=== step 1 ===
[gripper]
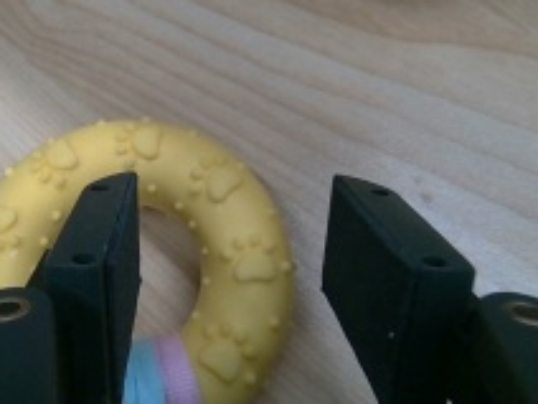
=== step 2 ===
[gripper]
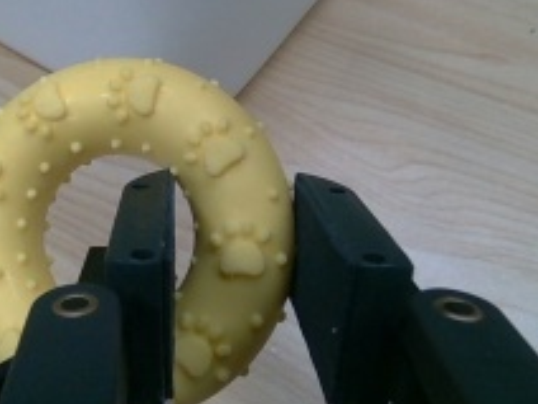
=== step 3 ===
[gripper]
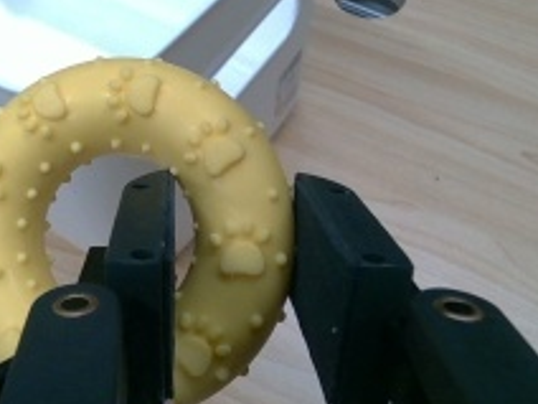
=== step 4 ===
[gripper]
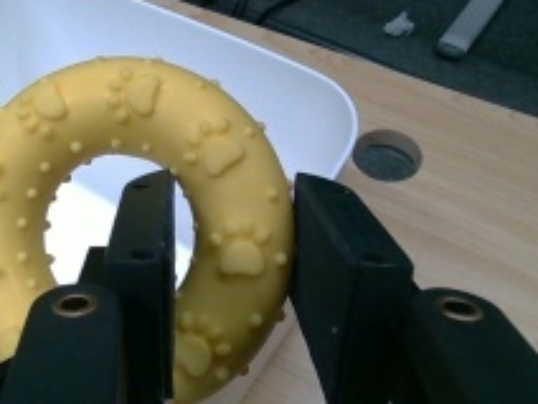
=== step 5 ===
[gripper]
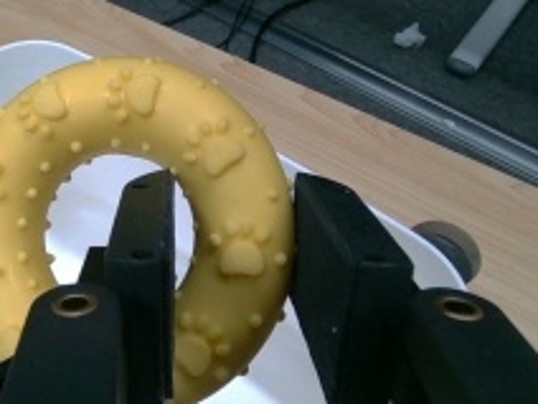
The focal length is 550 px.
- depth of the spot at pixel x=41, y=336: 6.1 cm
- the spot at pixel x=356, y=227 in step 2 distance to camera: 8.6 cm
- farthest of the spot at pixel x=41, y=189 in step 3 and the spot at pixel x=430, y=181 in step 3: the spot at pixel x=430, y=181 in step 3
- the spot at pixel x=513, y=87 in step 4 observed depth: 134.0 cm
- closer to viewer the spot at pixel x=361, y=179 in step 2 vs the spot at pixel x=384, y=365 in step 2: the spot at pixel x=384, y=365 in step 2
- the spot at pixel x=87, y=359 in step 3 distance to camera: 5.9 cm
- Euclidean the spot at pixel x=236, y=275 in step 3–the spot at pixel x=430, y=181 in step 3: 24.6 cm
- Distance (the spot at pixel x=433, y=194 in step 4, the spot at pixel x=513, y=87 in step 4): 106.6 cm
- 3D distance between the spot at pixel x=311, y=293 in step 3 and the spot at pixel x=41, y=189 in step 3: 5.1 cm
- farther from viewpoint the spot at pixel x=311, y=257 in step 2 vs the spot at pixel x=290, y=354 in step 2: the spot at pixel x=290, y=354 in step 2
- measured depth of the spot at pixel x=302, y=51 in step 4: 48.3 cm
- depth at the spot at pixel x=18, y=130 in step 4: 9.2 cm
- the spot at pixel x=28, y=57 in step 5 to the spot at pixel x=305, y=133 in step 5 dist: 22.3 cm
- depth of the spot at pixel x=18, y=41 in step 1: 14.0 cm
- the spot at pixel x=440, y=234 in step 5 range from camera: 40.5 cm
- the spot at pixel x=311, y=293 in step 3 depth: 9.1 cm
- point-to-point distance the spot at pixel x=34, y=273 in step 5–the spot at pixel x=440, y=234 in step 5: 34.9 cm
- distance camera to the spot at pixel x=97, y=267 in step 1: 6.7 cm
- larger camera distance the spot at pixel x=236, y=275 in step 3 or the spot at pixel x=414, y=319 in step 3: the spot at pixel x=236, y=275 in step 3
